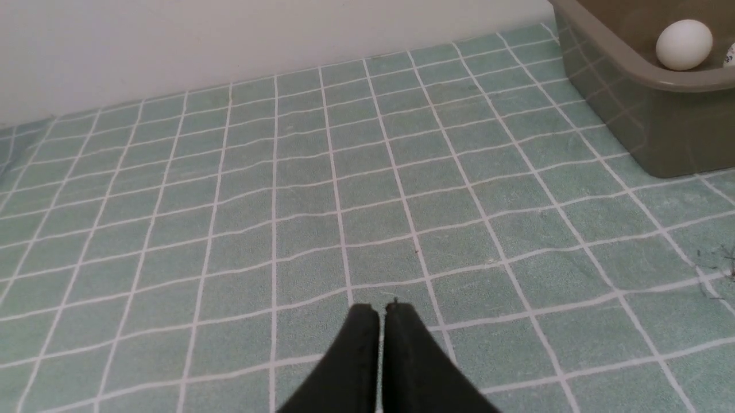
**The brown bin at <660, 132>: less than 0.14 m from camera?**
no

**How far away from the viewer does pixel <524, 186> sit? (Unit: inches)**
14.0 in

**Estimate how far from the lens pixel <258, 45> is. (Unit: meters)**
0.529 m

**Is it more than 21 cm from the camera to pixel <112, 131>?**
yes

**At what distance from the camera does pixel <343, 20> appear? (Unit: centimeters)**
52.5 cm

